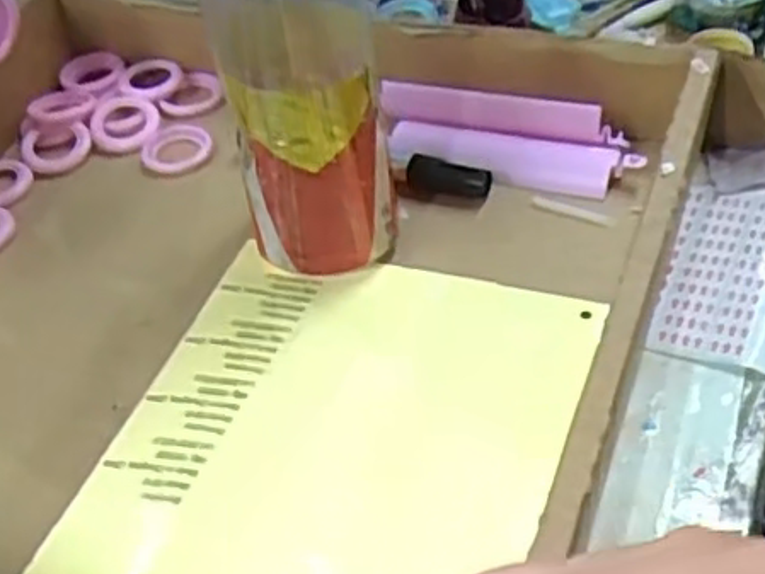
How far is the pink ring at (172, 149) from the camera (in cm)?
52.6
